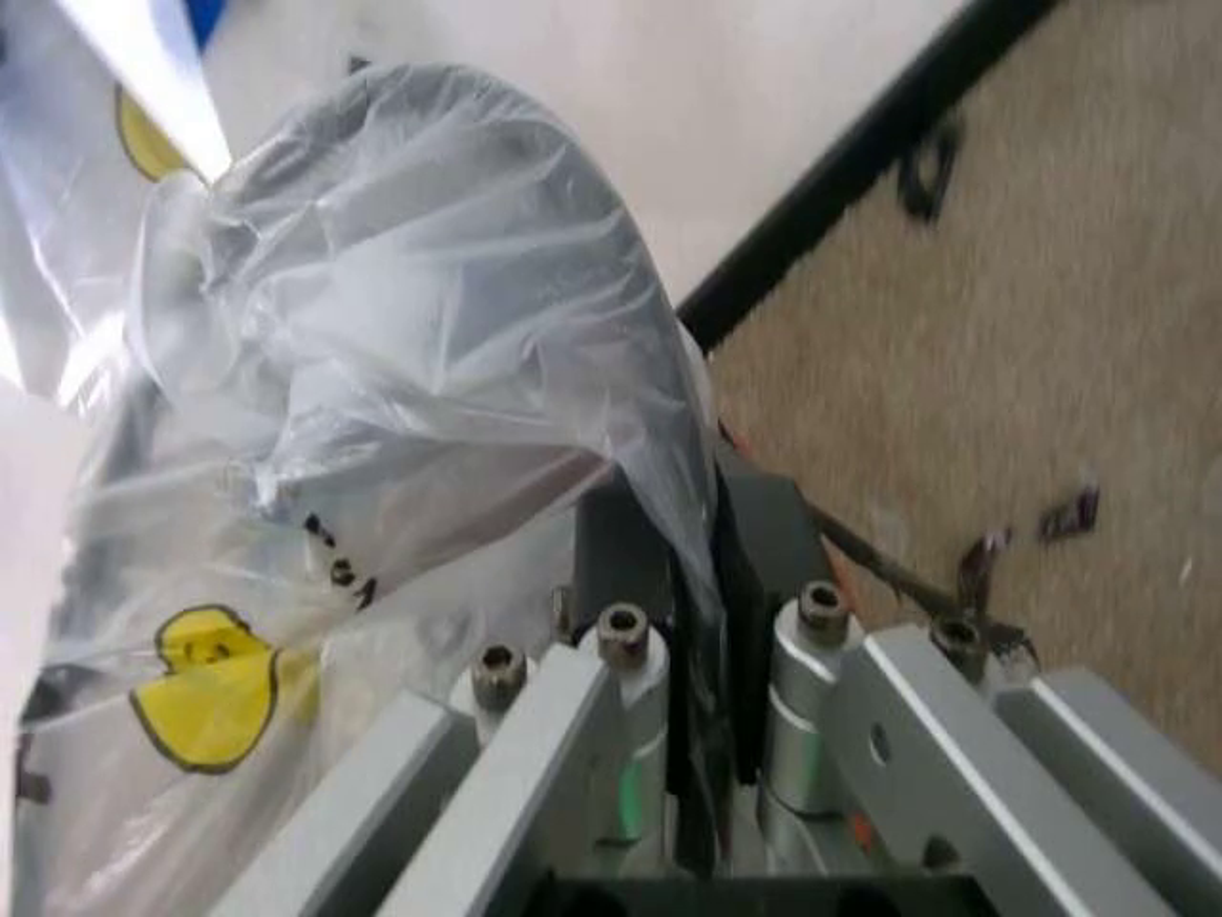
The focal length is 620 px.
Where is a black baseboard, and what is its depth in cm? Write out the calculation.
Pixel: (978, 39)
Edges: (842, 138), (879, 175)
Size in pixels = √((879 - 842)² + (175 - 138)²) = 52 px
Physical size ≈ 4.1 cm
Depth = focal length · physical size / size in pixels = 620 · 4.1 / 52 = 48.9 cm
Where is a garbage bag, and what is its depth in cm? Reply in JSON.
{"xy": [401, 335], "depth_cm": 13.3}
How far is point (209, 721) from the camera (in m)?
0.14
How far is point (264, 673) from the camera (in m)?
0.14
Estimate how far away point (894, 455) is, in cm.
42.0
